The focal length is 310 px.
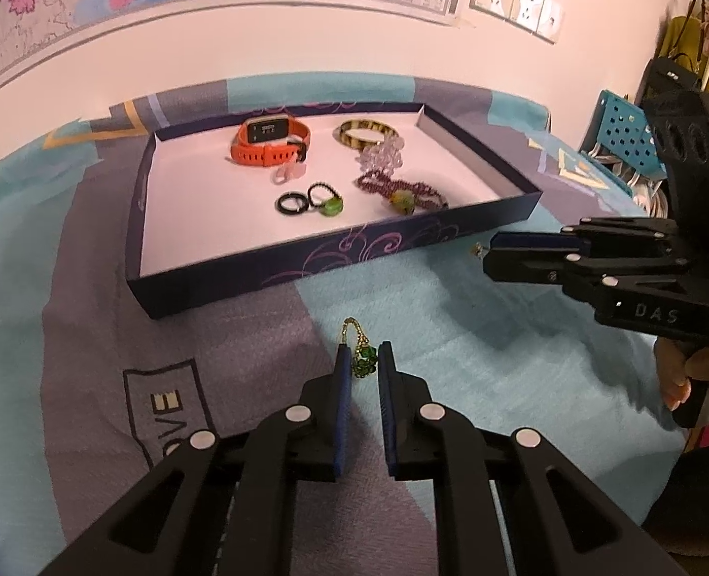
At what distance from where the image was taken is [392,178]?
253 mm

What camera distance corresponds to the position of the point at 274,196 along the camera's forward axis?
219mm

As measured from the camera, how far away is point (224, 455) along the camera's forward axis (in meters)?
0.063

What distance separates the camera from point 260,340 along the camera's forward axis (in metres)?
0.148

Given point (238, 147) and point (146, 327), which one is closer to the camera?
point (146, 327)

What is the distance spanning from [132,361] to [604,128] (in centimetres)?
107.4

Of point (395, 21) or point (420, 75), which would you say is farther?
point (420, 75)

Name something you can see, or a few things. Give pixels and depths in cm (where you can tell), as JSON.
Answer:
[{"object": "cloth", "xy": [486, 341], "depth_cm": 16.2}, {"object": "small green pendant", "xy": [363, 361]}]

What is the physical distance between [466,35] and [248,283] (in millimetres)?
483

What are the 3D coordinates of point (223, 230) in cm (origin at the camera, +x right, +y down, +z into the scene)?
(-8.7, -3.7, 19.1)

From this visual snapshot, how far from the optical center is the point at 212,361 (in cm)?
13.7

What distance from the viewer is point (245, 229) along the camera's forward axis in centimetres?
19.4

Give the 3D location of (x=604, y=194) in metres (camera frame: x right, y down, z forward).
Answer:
(0.365, -0.132, 0.332)

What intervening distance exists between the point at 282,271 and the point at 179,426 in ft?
0.317

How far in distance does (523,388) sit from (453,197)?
166 millimetres

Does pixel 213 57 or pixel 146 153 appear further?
pixel 213 57

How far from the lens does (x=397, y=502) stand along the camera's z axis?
10.7 centimetres

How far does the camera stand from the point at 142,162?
186 mm
